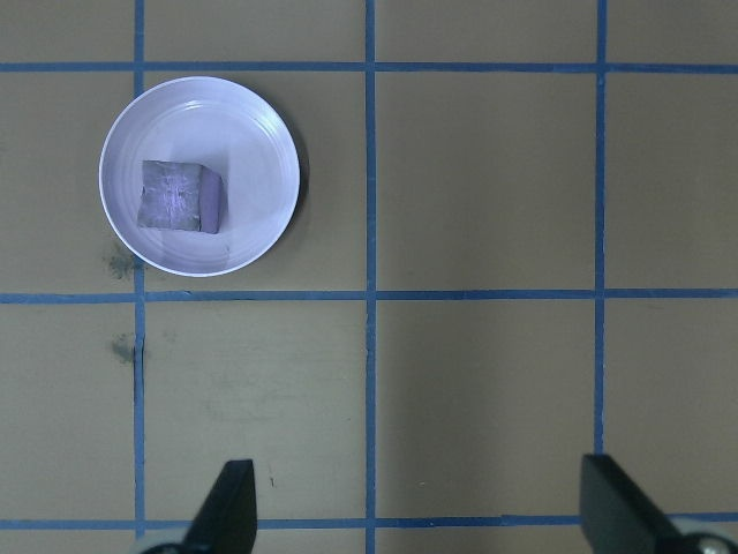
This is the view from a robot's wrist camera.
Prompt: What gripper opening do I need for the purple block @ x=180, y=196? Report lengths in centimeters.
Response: 7.6 centimeters

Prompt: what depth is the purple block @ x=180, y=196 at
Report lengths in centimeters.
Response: 49.2 centimeters

